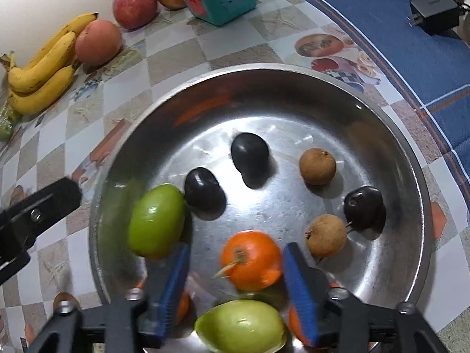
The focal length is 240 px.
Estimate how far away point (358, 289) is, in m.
0.13
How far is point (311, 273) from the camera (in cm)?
8.8
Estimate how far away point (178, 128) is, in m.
0.20
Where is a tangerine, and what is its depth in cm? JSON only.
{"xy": [251, 261], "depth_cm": 12.0}
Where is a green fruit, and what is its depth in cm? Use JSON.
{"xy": [241, 329], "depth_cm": 11.5}
